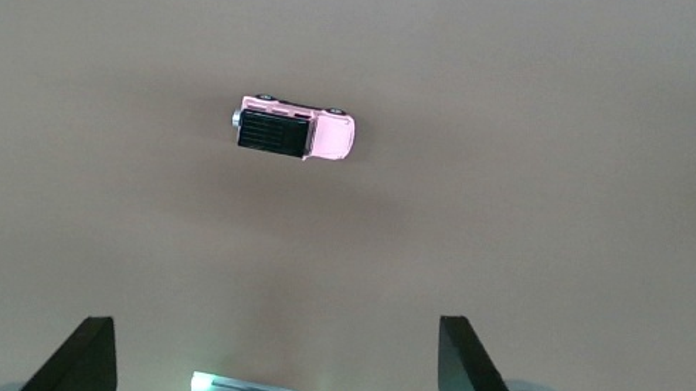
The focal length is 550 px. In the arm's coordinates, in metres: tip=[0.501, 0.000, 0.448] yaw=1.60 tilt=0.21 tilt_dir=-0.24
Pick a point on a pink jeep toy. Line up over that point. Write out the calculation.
Pink jeep toy: at (295, 131)
Where the gripper would land: (327, 57)
Gap right in the image: about -0.032 m
Gap up in the image: about -0.068 m
Image right, in the arm's axes = (cos(yaw), sin(yaw)) = (cos(1.60), sin(1.60)) = (-0.029, 1.000)
Image up, in the arm's axes = (-sin(yaw), cos(yaw)) = (-1.000, -0.029)
Move = gap right * image right + gap up * image up = -0.032 * (-0.029, 1.000) + (-0.068) * (-1.000, -0.029) = (0.069, -0.030) m
New position = tip + move = (0.501, 0.000) + (0.069, -0.030) = (0.570, -0.030) m
Length of the move = sqrt(0.069^2 + (-0.030)^2) = 0.075 m
Lined up before moving (within 0.02 m)? 0.075 >= 0.02, so no
